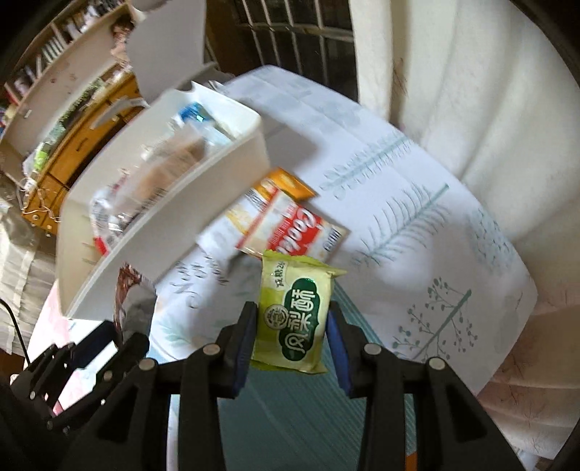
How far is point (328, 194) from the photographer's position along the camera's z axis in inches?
9.52

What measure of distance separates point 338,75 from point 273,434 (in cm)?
74.3

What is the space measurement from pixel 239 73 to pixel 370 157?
88.0cm

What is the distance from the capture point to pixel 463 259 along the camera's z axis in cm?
19.1

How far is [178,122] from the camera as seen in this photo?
310 millimetres

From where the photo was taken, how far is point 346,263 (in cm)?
21.3

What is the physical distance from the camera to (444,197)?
218 mm

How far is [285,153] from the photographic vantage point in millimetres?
273

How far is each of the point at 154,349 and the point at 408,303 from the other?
287 millimetres

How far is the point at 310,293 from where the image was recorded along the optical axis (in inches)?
4.42

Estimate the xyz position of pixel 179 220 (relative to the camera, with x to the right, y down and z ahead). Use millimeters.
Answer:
(-109, -29, 197)

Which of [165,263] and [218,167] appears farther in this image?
[165,263]

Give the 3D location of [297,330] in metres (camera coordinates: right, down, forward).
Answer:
(0.003, 0.042, 0.109)

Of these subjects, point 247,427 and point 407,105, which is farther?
point 407,105

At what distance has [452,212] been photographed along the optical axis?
0.691 ft

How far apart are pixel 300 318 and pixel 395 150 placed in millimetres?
257

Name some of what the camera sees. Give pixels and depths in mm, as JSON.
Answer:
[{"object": "orange-and-white packet", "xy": [288, 183], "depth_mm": 232}]

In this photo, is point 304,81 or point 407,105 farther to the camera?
point 304,81
